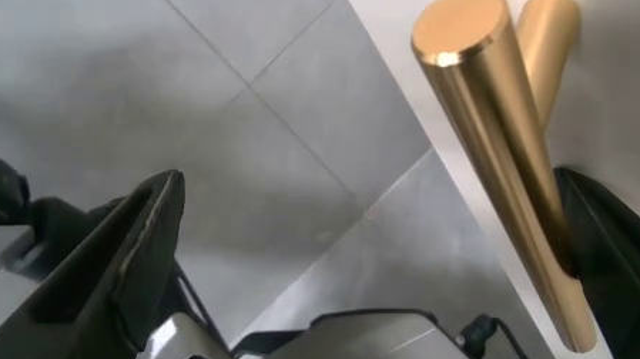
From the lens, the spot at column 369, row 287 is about 87 centimetres away.
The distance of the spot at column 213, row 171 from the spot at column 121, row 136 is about 14 centimetres.
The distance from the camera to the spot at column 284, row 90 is 66 centimetres.
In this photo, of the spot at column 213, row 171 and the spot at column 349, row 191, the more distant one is the spot at column 349, row 191.
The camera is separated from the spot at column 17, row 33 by 49 centimetres.
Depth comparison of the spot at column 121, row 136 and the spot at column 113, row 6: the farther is the spot at column 121, row 136.
